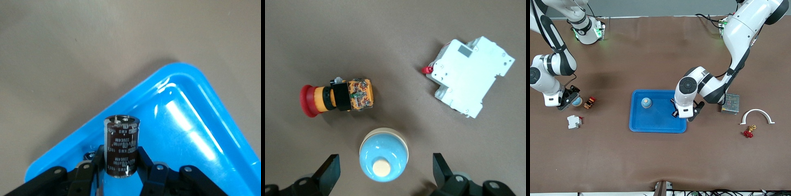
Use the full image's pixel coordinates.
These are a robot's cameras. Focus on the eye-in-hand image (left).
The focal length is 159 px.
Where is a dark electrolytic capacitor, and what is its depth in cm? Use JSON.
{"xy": [121, 147], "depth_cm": 12.4}
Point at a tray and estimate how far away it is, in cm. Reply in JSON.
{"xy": [195, 122], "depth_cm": 21.1}
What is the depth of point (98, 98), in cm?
21.1
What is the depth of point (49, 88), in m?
0.210
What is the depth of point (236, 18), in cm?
19.5
